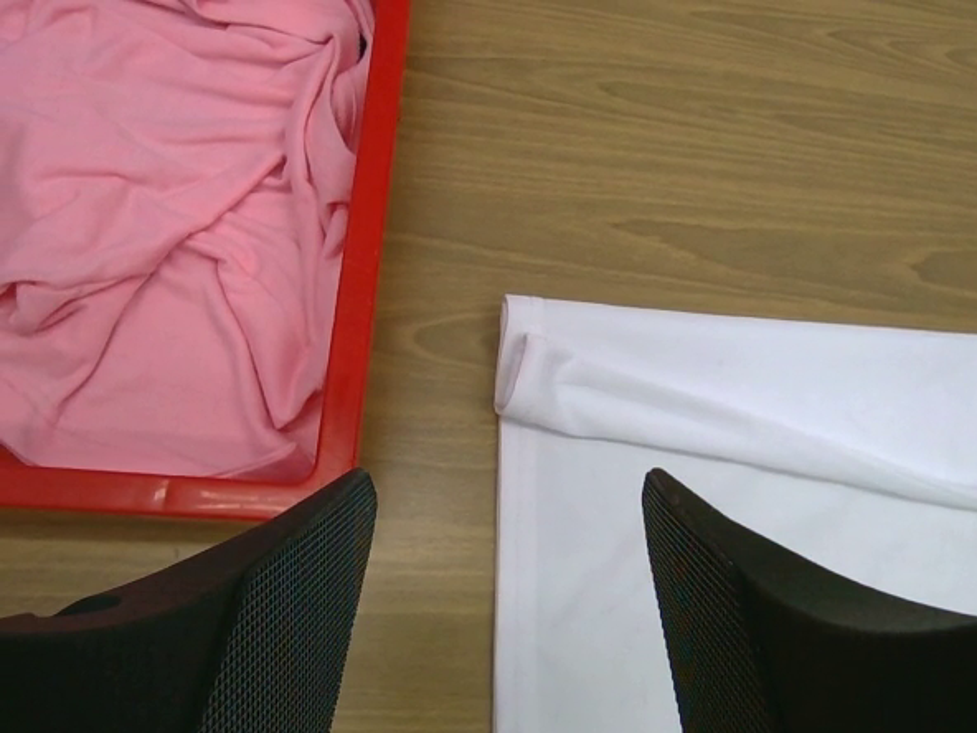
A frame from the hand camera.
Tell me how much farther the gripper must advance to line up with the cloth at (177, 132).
about 22 centimeters
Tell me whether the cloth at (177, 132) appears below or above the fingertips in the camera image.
above
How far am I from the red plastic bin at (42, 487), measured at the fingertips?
about 16 centimeters
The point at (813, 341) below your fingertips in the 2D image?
no
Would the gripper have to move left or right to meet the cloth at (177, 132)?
left
